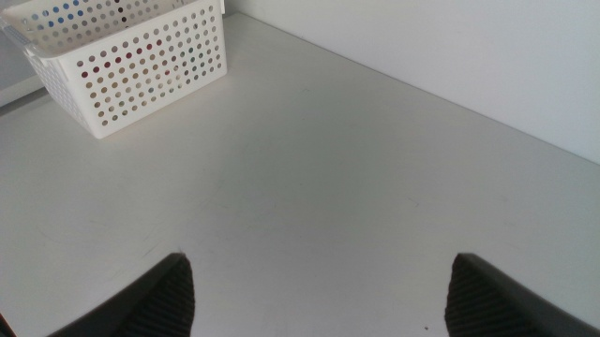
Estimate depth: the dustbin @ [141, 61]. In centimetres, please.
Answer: 57.4 cm
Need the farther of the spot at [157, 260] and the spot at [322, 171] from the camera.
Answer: The spot at [322, 171]
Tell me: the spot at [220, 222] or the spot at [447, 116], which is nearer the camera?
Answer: The spot at [220, 222]
